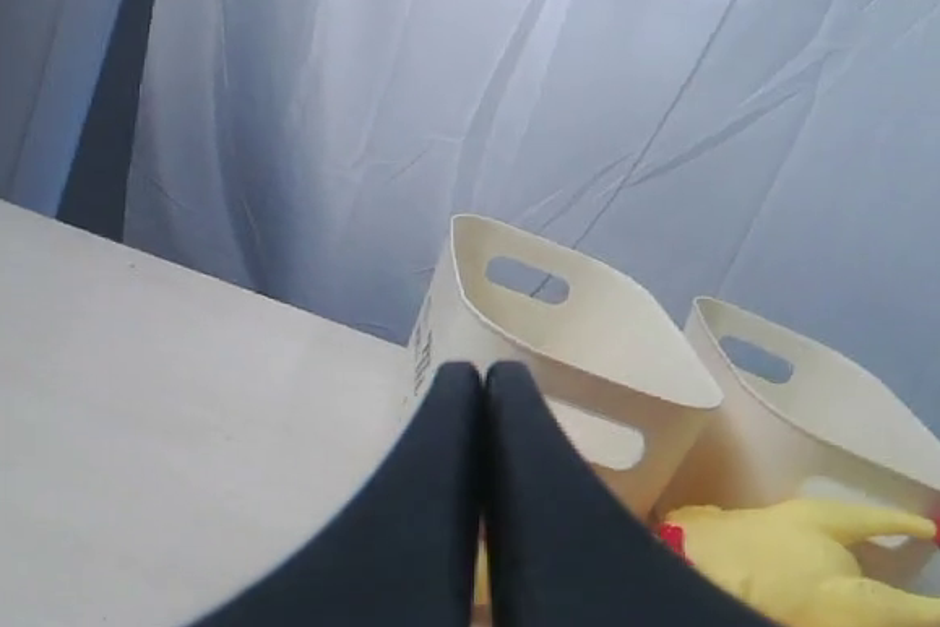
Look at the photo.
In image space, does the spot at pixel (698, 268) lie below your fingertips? No
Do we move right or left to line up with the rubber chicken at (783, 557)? Right
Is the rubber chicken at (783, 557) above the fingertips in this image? No
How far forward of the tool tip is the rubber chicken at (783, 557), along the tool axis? 25.2 cm
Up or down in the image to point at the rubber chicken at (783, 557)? Down
